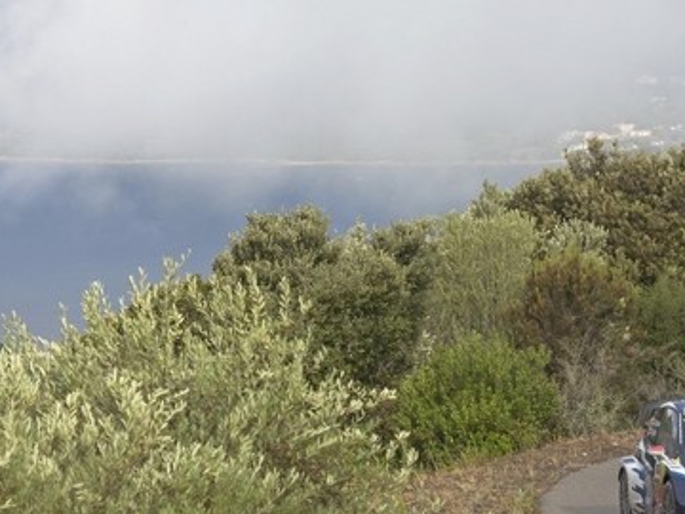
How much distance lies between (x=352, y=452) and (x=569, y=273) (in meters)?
27.4

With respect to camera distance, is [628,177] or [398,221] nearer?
[398,221]

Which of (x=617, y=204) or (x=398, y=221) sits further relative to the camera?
(x=617, y=204)

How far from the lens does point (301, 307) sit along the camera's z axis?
9729mm

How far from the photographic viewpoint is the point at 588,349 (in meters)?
34.9

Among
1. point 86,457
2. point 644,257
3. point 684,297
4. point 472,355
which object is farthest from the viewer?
point 644,257

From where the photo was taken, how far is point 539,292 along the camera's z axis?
35.7m

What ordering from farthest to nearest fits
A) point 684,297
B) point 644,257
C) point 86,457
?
point 644,257 > point 684,297 > point 86,457

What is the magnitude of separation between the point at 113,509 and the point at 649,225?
49750 mm

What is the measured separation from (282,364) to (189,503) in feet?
6.54

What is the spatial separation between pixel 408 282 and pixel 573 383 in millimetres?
11585

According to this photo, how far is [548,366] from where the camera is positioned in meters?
35.0

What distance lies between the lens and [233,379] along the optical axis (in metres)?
8.84

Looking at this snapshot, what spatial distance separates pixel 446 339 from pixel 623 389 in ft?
31.5

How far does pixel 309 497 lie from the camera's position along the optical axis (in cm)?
845

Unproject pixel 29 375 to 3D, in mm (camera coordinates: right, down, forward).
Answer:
(-1621, 616, 9013)

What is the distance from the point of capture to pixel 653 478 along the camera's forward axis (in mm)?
17934

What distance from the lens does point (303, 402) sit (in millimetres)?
8657

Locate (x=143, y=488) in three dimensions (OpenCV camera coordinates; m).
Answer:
(-0.81, 0.94, 7.08)

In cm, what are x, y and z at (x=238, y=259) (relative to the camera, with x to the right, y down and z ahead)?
(-273, 8, 4552)

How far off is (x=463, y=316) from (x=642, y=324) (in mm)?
5099

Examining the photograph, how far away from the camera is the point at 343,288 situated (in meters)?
39.9
